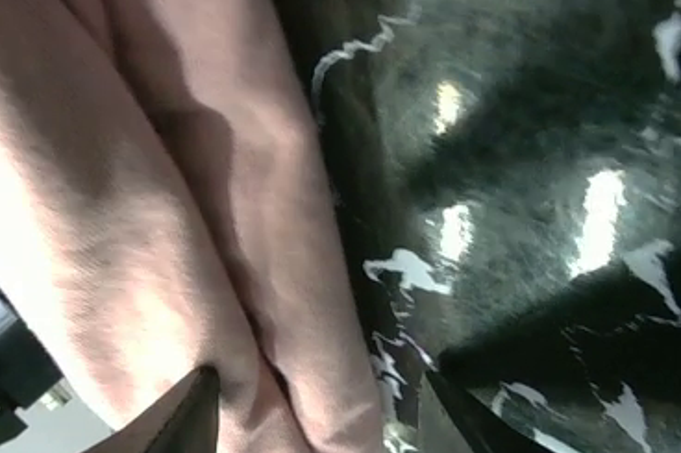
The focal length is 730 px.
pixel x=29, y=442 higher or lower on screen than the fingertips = lower
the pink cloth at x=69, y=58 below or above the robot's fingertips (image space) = above
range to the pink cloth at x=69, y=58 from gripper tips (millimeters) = 81
